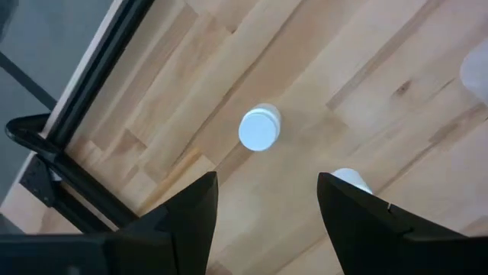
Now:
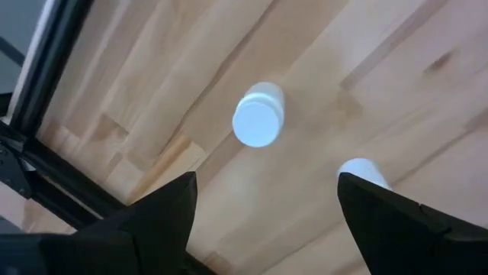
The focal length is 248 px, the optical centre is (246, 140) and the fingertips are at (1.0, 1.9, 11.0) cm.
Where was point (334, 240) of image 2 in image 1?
[326, 248]
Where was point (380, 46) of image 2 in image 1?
[354, 76]
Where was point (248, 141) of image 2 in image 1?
[252, 147]
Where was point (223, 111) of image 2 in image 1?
[229, 128]
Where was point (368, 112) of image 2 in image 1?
[350, 128]
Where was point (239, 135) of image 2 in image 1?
[244, 143]
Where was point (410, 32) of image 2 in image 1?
[377, 66]
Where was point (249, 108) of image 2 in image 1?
[253, 118]
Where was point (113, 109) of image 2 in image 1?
[135, 126]
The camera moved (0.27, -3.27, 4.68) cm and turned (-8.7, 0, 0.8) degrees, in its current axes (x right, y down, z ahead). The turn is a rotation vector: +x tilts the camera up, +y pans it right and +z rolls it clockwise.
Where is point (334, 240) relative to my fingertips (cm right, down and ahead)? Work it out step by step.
In image 1: (326, 248)
Lens distortion: small
With the camera's turn undone = (326, 248) rotated by (8.7, 0, -0.8) degrees = (323, 205)
Parallax in y = 205 - 240 = -35 px
Pixels from centre = 205 - 140 = 65 px
Depth = (focal length * move down - pixels from centre * move ahead) / parallax = (248 * (-3.27) - 65 * 4.68) / (-35) = (-810.96 - 304.2) / (-35) = -1115.16 / (-35) = 31.9 cm
Right of the camera ~ 11.5 cm
Down from the camera ~ 13.0 cm
Offset = (right, down, depth) - fingertips = (11.5, 13.0, 31.9) - (1.0, 1.9, 11.0) = (10.5, 11.1, 20.9) cm
Between the fingers? no
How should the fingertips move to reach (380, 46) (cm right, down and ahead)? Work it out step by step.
In image 1: (354, 76)
Lens distortion: small
With the camera's turn undone = (354, 76) rotated by (8.7, 0, -0.8) degrees = (359, 32)
Parallax in x = 359 - 380 = -21 px
Pixels from centre = 359 - 246 = 113 px
Depth = (focal length * move right - pixels from centre * move ahead) / parallax = (248 * 0.27 - 113 * 4.68) / (-21) = (66.96 - 528.84) / (-21) = -461.88 / (-21) = 22.0 cm
Right of the camera = (x - centre x) * depth / focal length = (380 - 246) * 22.0 / 248 = 11.9 cm
Down from the camera = (y - centre y) * depth / focal length = (46 - 140) * 22.0 / 248 = -8.3 cm
Offset = (right, down, depth) - fingertips = (11.9, -8.3, 22.0) - (1.0, 1.9, 11.0) = (10.9, -10.2, 11.0) cm
Between the fingers? no
